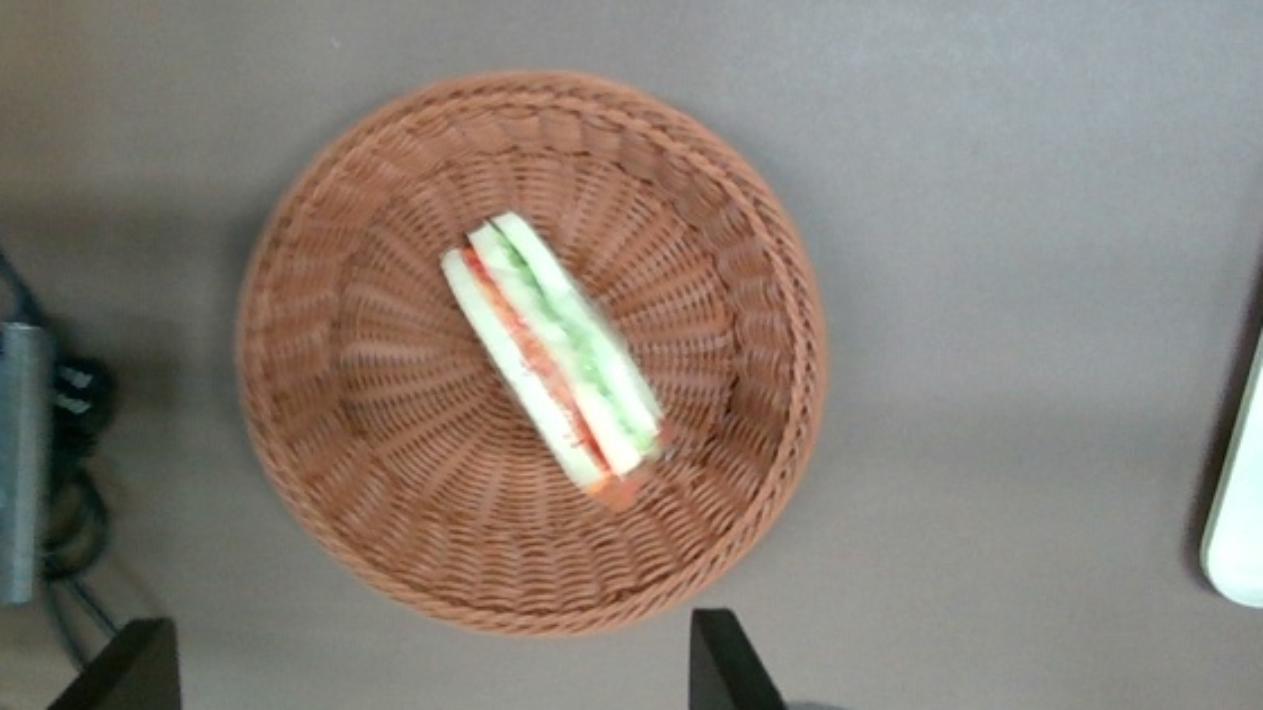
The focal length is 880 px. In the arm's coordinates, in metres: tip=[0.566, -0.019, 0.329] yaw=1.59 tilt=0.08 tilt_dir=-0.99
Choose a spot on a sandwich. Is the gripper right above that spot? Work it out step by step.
Sandwich: at (551, 357)
Where the gripper would land: (556, 342)
Offset right in the image ≈ -0.002 m
Offset up in the image ≈ -0.006 m
Image right, in the arm's axes = (cos(yaw), sin(yaw)) = (cos(1.59), sin(1.59)) = (-0.019, 1.000)
Image up, in the arm's axes = (-sin(yaw), cos(yaw)) = (-1.000, -0.019)
Move = offset right × image right + offset up × image up = -0.002 × (-0.019, 1.000) + (-0.006) × (-1.000, -0.019) = (0.006, -0.002) m
Goal = tip + move = (0.566, -0.019) + (0.006, -0.002) = (0.572, -0.021) m
Distance to move = √(0.006² + (-0.002)²) = 0.006 m
Lined up (within 0.02 m)? 0.006 < 0.02, so yes
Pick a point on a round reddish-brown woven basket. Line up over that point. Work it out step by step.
Round reddish-brown woven basket: at (343, 433)
Where the gripper would land: (556, 342)
Offset right in the image ≈ -0.122 m
Offset up in the image ≈ -0.069 m
Image right, in the arm's axes = (cos(yaw), sin(yaw)) = (cos(1.59), sin(1.59)) = (-0.019, 1.000)
Image up, in the arm's axes = (-sin(yaw), cos(yaw)) = (-1.000, -0.019)
Move = offset right × image right + offset up × image up = -0.122 × (-0.019, 1.000) + (-0.069) × (-1.000, -0.019) = (0.071, -0.121) m
Goal = tip + move = (0.566, -0.019) + (0.071, -0.121) = (0.637, -0.140) m
Distance to move = √(0.071² + (-0.121)²) = 0.140 m
Lined up to begin with (within 0.02 m)? 0.140 ≥ 0.02, so no
